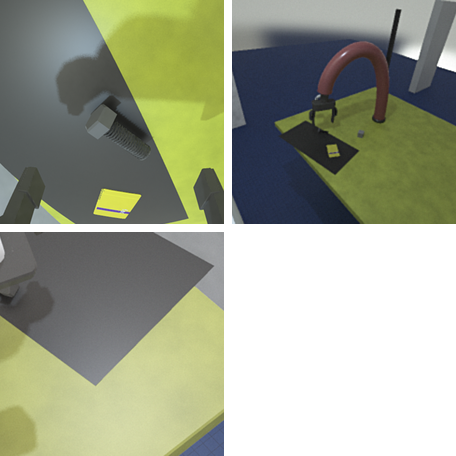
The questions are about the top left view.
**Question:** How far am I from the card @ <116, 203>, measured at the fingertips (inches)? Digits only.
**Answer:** 6.4

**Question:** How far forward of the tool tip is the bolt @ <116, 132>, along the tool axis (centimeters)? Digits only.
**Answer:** 4.5

